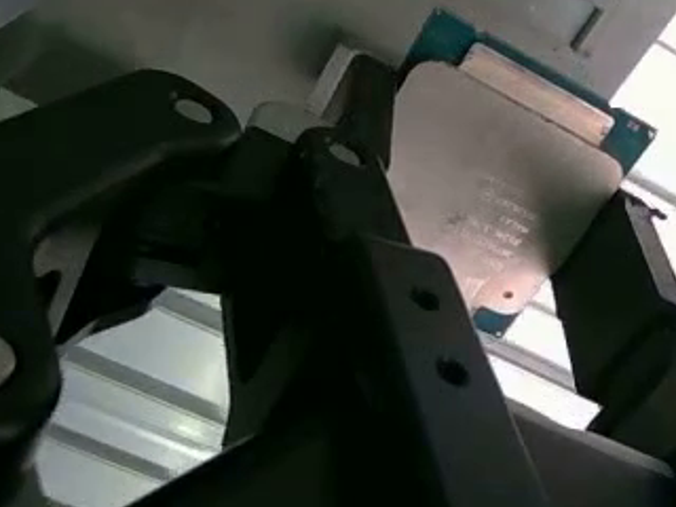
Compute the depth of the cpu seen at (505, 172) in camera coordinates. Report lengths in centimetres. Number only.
14.0
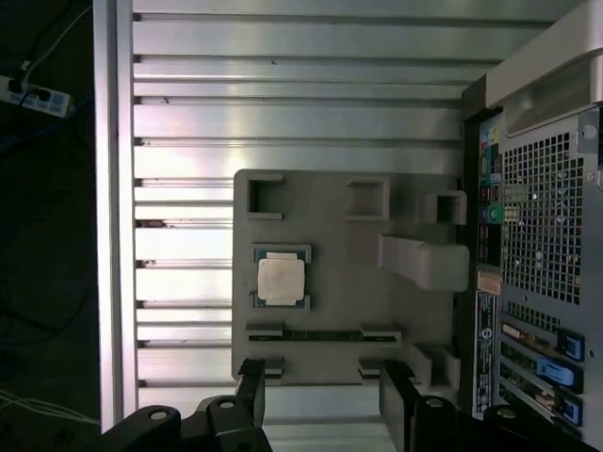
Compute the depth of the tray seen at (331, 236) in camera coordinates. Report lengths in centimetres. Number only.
36.0
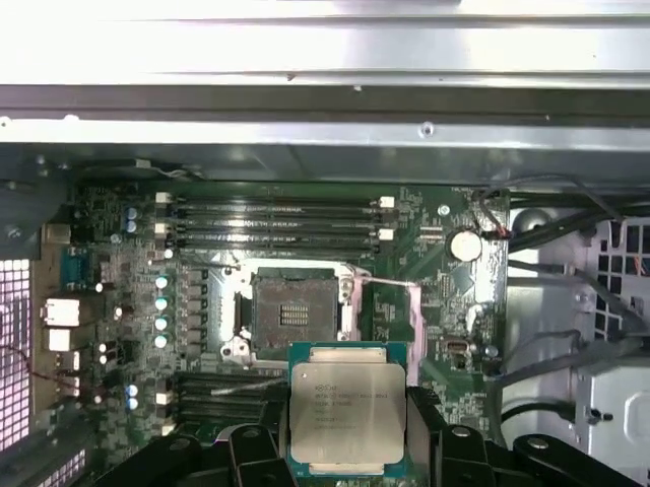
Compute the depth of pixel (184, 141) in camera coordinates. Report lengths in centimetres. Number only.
12.9
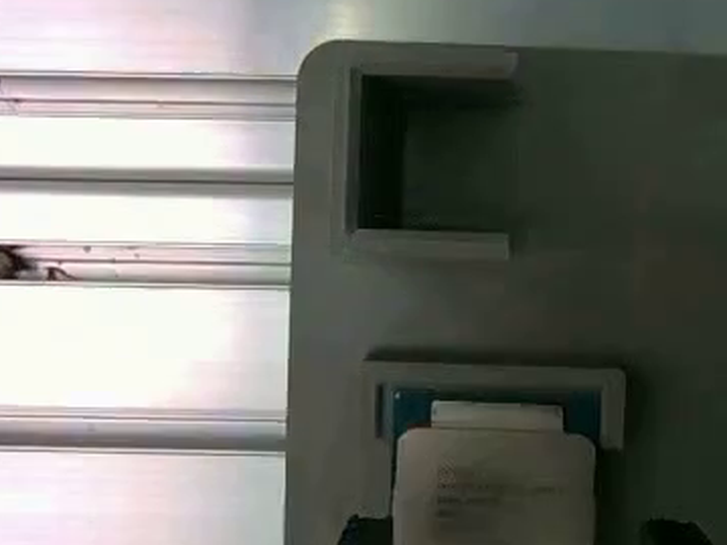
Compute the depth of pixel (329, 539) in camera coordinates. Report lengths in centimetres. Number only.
18.9
